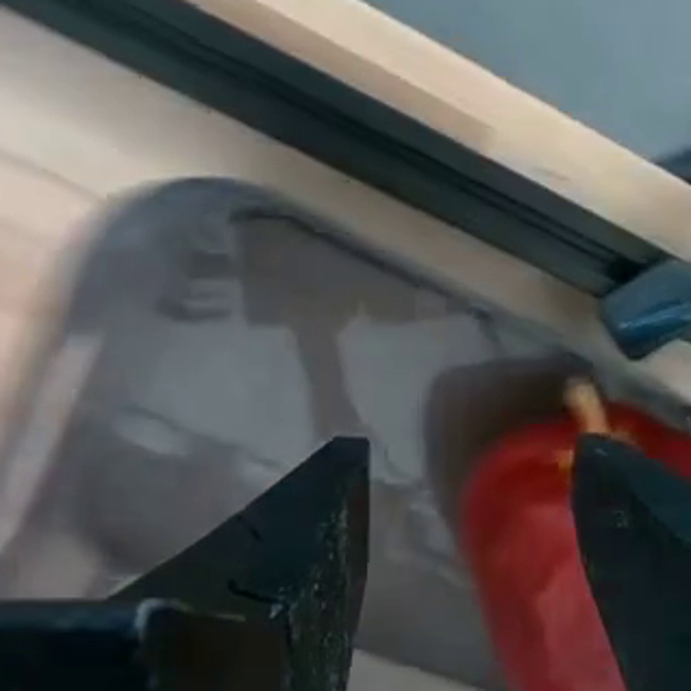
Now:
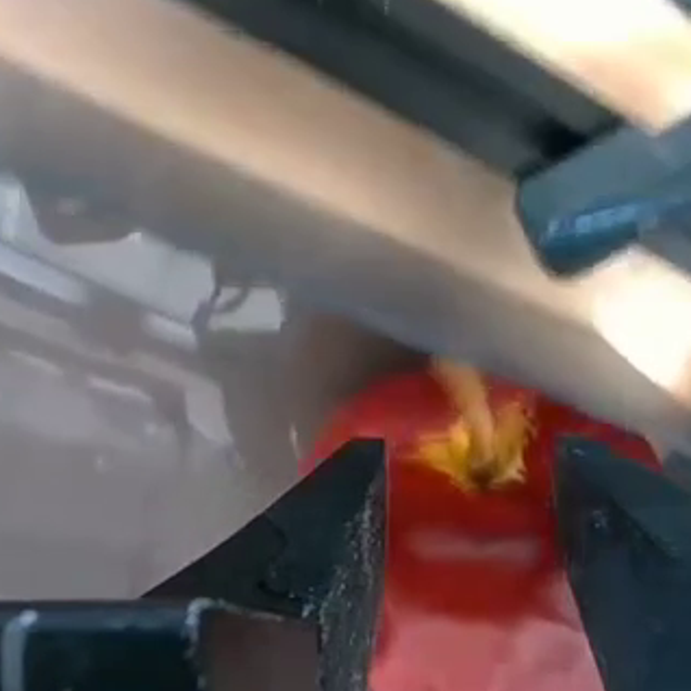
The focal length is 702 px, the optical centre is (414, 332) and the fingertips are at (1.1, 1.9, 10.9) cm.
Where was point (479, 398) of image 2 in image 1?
[599, 417]
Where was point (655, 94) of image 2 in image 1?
[686, 239]
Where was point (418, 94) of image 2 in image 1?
[530, 244]
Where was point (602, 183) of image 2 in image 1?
[656, 294]
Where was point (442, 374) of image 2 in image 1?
[570, 402]
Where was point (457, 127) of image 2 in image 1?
[556, 265]
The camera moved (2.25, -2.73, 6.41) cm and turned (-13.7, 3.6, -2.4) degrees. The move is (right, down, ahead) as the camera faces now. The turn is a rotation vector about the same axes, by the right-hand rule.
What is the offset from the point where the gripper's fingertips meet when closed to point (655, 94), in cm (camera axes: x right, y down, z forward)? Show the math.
In image 1: (686, 239)
Lens distortion: small
Without the rotation = (686, 239) rotated by (13.7, -3.6, 2.4) degrees = (658, 75)
Disparity in y = 75 − 94 = -19 px
Pixels from centre = 75 − 332 = -257 px
Depth = (focal length × move down − pixels from centre × move ahead) ÷ disparity = (702 × (-2.73) − (-257) × 6.41) ÷ (-19) = (-1916.46 − (-1647.37)) ÷ (-19) = -269.09 ÷ (-19) = 14.2 cm
Right of the camera = (x − centre x) × depth ÷ focal length = (655 − 414) × 14.2 ÷ 702 = 4.9 cm
Down from the camera = (y − centre y) × depth ÷ focal length = (94 − 332) × 14.2 ÷ 702 = -4.8 cm
From the fingertips = (right, down, depth) − fingertips = (4.9, -4.8, 14.2) − (1.1, 1.9, 10.9) = (3.8, -6.7, 3.3) cm
Would the fingertips close on that exact spot? no
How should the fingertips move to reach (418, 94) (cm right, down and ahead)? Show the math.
In image 1: (530, 244)
Lens distortion: small
Without the rotation = (530, 244) rotated by (13.7, -3.6, 2.4) degrees = (498, 71)
Disparity in x = 498 − 418 = 80 px
Pixels from centre = 498 − 414 = 84 px
Depth = (focal length × move right − pixels from centre × move ahead) ÷ disparity = (702 × 2.25 − 84 × 6.41) ÷ 80 = (1579.5 − 538.44) ÷ 80 = 1041.06 ÷ 80 = 13.0 cm
Right of the camera = (x − centre x) × depth ÷ focal length = (418 − 414) × 13.0 ÷ 702 = 0.1 cm
Down from the camera = (y − centre y) × depth ÷ focal length = (94 − 332) × 13.0 ÷ 702 = -4.4 cm
From the fingertips = (right, down, depth) − fingertips = (0.1, -4.4, 13.0) − (1.1, 1.9, 10.9) = (-1.0, -6.3, 2.1) cm
Would the fingertips close on that exact spot? no
